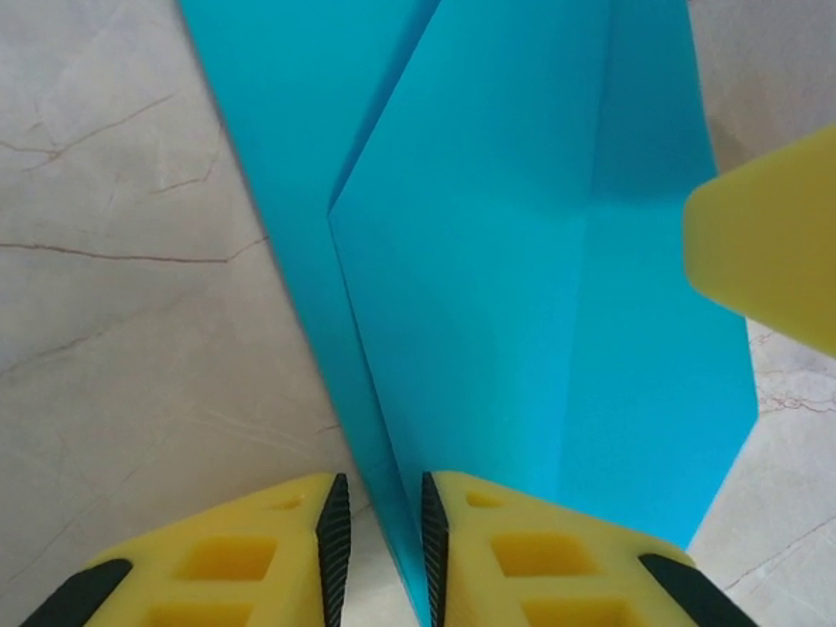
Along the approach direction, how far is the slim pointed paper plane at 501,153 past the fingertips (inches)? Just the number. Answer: 1.0
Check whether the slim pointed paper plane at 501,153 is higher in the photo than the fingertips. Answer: yes
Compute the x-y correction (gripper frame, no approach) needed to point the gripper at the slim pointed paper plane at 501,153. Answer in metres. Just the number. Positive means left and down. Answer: [-0.020, -0.052]
